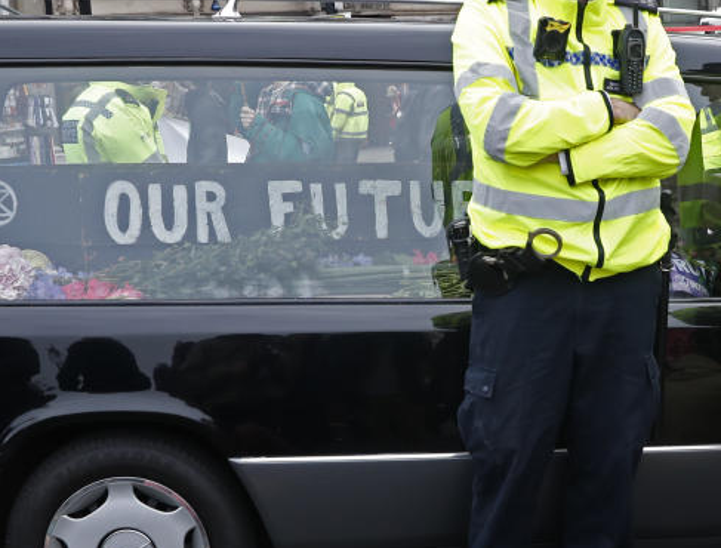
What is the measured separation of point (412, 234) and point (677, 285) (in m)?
0.71

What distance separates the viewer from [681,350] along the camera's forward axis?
364 centimetres

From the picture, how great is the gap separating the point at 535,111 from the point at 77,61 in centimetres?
124

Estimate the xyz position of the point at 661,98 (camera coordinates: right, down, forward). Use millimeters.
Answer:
(712, -414, 3330)

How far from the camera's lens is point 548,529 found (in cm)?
363

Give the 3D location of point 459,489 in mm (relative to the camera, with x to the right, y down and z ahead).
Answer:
(262, 568, 3591)

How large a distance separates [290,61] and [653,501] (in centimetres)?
151

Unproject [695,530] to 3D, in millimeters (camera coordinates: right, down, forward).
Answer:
(904, 696, 3709)

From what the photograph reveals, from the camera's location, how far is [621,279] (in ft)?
11.0

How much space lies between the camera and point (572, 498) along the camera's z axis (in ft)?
11.4

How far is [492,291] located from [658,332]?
1.84ft

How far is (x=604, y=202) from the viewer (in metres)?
3.27

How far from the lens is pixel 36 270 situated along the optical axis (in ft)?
11.6

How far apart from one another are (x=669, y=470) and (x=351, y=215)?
1.08m

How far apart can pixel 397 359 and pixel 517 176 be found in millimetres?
586

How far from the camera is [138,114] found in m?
3.61

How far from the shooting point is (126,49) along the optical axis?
3621mm

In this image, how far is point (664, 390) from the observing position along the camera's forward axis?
11.9ft
